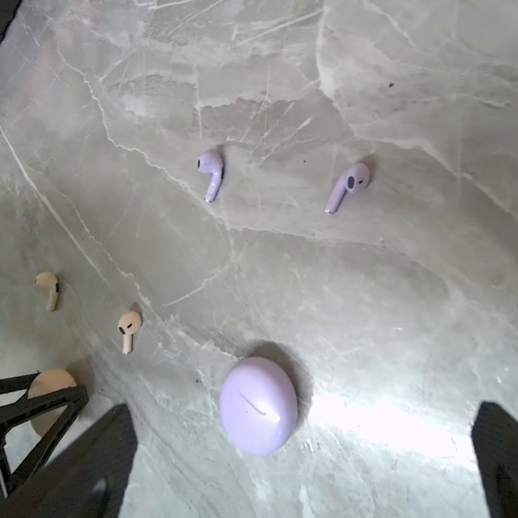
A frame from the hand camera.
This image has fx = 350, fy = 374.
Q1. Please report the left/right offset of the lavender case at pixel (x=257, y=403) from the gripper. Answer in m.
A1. Probably 0.02m to the left.

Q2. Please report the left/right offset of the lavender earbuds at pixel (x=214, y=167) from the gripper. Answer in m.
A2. Probably 0.06m to the left.

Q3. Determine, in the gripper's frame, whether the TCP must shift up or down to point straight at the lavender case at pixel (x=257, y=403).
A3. Move the gripper down.

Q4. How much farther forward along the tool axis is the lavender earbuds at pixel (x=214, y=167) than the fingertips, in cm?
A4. 16cm from the fingertips.

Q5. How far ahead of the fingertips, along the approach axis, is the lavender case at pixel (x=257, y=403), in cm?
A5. 7cm forward.

